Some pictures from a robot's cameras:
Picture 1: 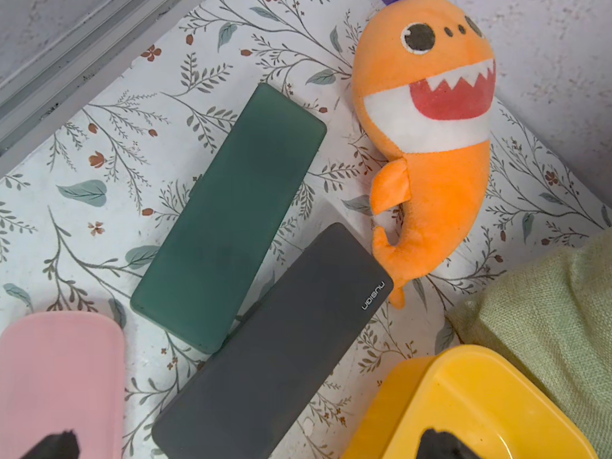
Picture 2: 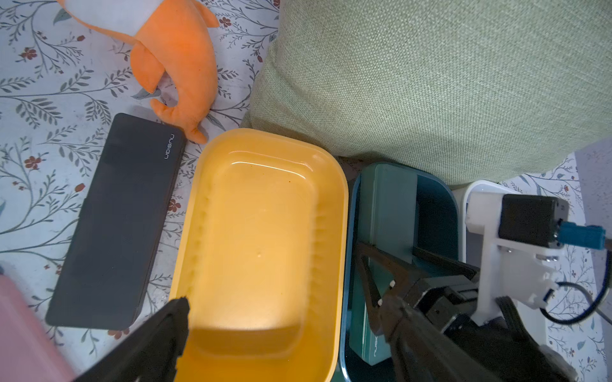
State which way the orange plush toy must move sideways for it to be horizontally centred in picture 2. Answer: right
